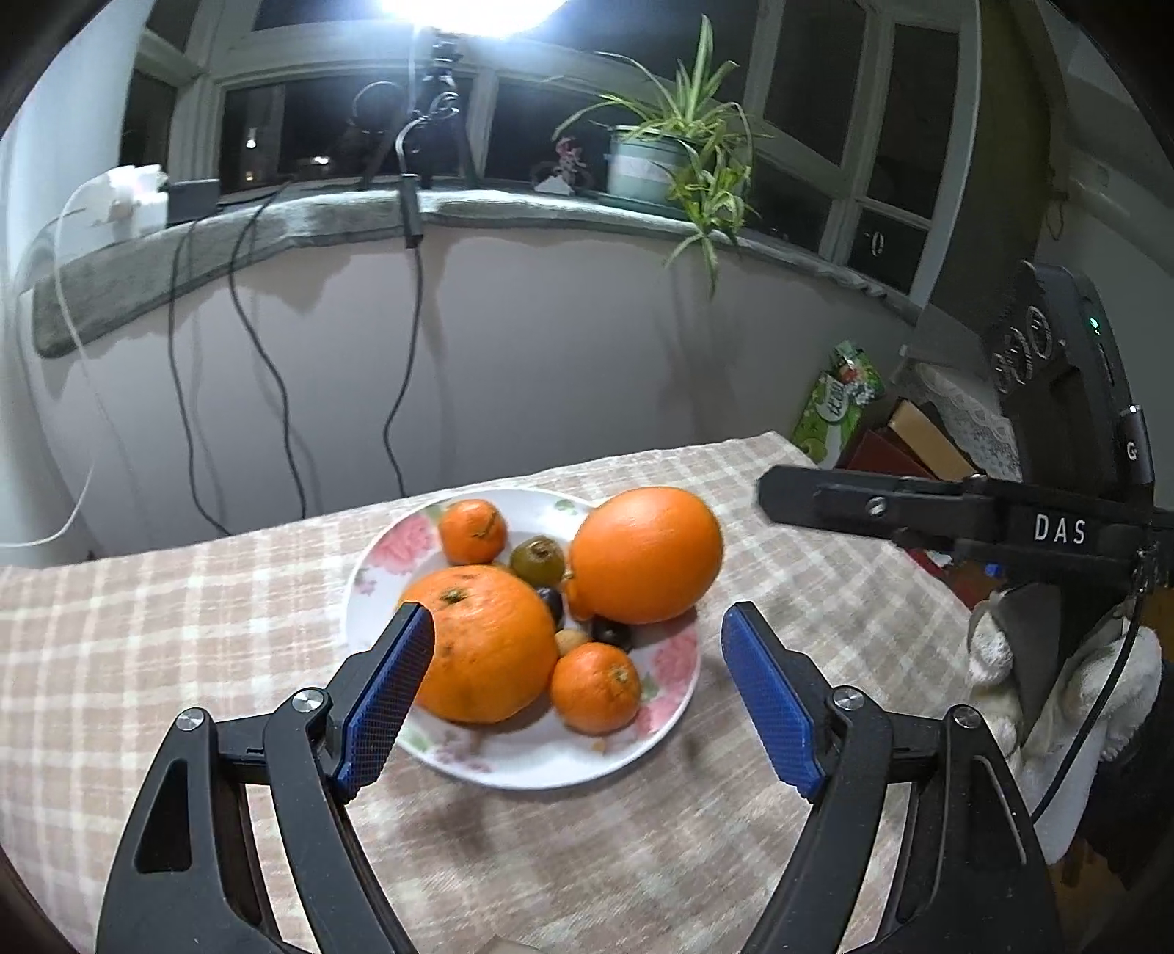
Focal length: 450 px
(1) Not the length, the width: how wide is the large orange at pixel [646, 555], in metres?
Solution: 0.073 m
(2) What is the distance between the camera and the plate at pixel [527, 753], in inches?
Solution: 6.5 in
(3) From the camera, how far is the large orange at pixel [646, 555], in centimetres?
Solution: 19.3 cm
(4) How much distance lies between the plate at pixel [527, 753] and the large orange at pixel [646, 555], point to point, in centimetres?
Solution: 10.0 cm
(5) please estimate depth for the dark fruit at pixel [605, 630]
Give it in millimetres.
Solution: 219 mm
